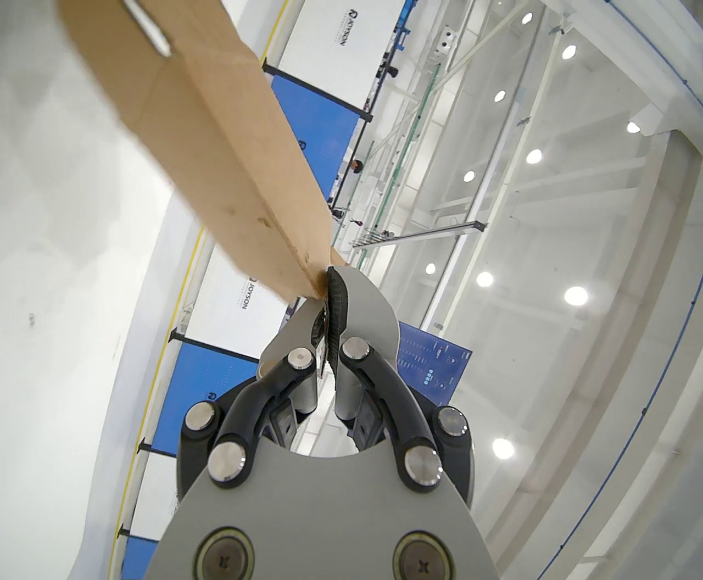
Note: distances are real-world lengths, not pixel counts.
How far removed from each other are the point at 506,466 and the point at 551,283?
2.808m

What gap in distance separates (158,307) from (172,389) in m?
1.075

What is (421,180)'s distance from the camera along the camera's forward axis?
17.619ft

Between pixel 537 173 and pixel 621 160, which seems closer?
pixel 621 160

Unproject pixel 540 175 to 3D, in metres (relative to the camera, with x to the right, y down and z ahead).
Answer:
(3.095, -1.749, 4.011)

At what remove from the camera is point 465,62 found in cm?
455.8

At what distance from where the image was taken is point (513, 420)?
398.5 centimetres

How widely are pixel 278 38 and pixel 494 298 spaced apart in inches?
177.66

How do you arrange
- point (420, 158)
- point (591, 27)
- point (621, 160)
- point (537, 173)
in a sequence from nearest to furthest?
point (591, 27) → point (621, 160) → point (537, 173) → point (420, 158)

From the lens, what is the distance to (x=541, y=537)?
3.287 metres

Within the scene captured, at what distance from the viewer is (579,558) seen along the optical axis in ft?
8.637

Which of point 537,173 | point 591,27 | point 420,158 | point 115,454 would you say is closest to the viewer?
point 115,454

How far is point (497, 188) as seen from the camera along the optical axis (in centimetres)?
426.7

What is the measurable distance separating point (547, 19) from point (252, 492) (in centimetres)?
606.9

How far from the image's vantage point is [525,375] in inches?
155.35

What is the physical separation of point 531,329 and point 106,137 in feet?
16.096

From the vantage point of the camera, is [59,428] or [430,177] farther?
[430,177]

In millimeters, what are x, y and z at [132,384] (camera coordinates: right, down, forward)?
(-1607, 739, 2044)

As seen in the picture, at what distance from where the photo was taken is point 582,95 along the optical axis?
3.499 m

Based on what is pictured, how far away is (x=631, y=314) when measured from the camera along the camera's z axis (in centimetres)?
304.4

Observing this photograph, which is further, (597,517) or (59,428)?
(597,517)

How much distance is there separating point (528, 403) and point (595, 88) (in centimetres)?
460.4

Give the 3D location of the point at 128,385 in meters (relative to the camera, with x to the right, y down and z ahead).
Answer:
(-1.591, 0.731, 1.984)
